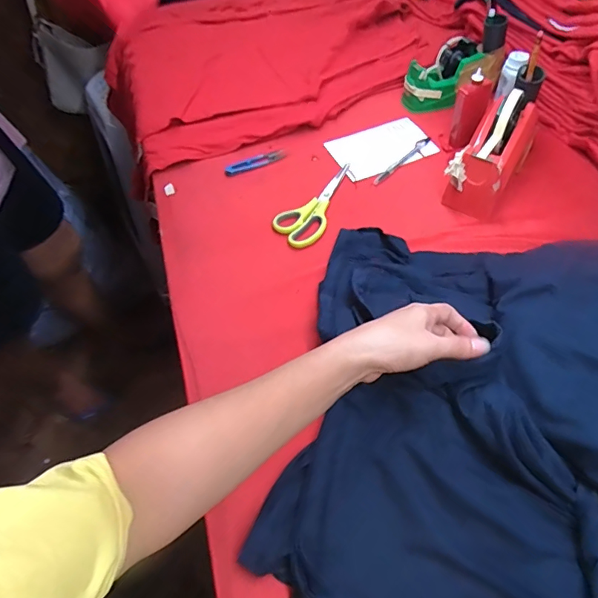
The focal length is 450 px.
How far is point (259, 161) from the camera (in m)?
0.730
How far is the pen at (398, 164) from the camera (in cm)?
74.0
